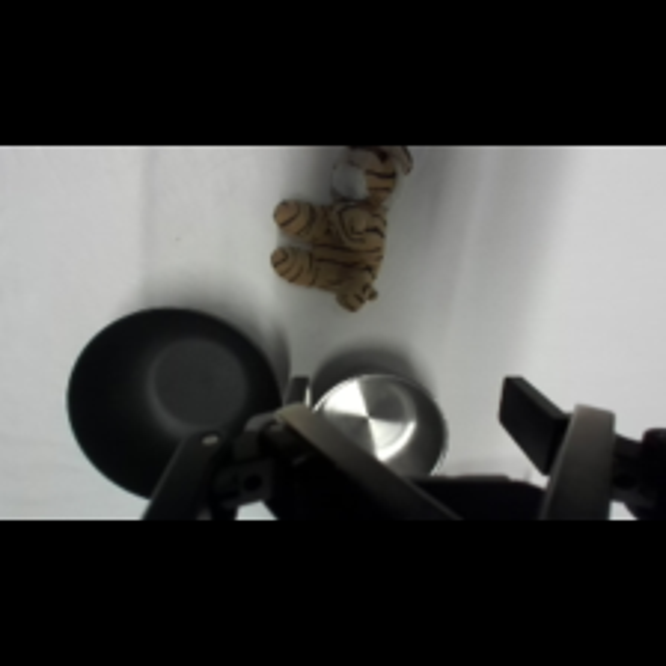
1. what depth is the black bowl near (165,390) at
Looks like 355 mm.
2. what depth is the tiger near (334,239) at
Looks like 301 mm.
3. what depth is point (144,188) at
Looks like 317 mm.
